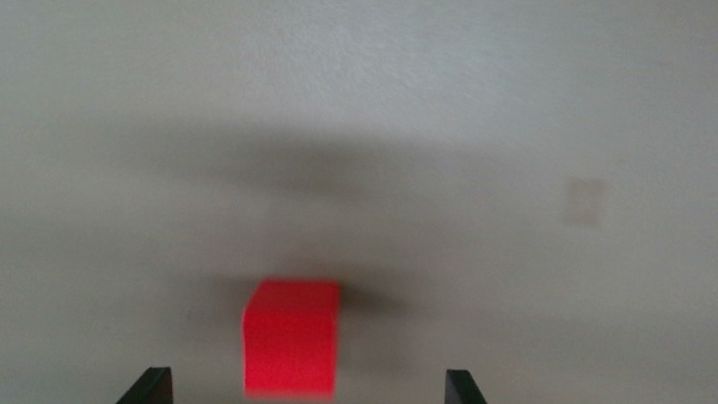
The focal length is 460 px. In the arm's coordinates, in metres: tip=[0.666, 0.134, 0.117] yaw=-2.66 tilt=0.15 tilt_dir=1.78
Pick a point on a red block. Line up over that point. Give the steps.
Red block: at (292, 313)
Spot straight below the gripper: (330, 260)
Gap right in the picture ≈ -0.016 m
Gap up in the picture ≈ -0.009 m
Picture right, in the arm's axes = (cos(yaw), sin(yaw)) = (cos(-2.66), sin(-2.66)) = (-0.886, -0.463)
Picture up, in the arm's axes = (-sin(yaw), cos(yaw)) = (0.463, -0.886)
Move = gap right × picture right + gap up × picture up = -0.016 × (-0.886, -0.463) + (-0.009) × (0.463, -0.886) = (0.010, 0.015) m
Goal = tip + move = (0.666, 0.134) + (0.010, 0.015) = (0.676, 0.149) m
Distance to move = √(0.010² + 0.015²) = 0.018 m
Lined up already (within 0.02 m)? 0.018 < 0.02, so yes
